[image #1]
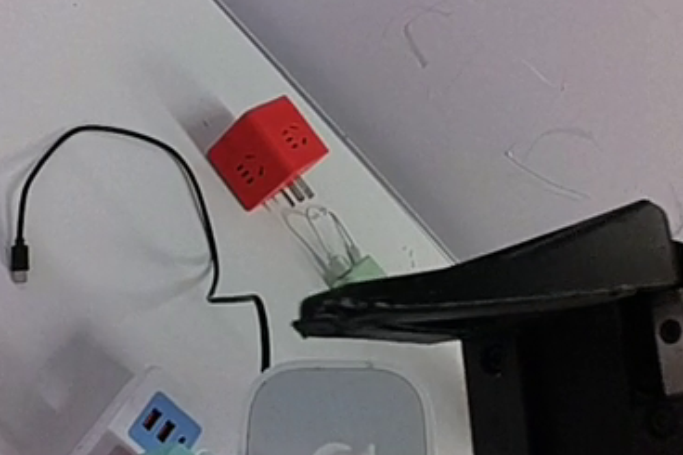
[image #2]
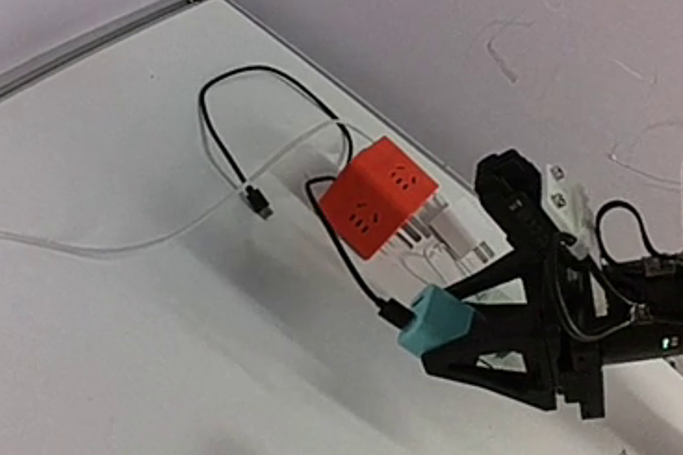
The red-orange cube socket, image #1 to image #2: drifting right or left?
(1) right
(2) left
1
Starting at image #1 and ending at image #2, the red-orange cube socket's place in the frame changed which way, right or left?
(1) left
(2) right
2
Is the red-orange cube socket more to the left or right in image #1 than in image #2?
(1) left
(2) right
1
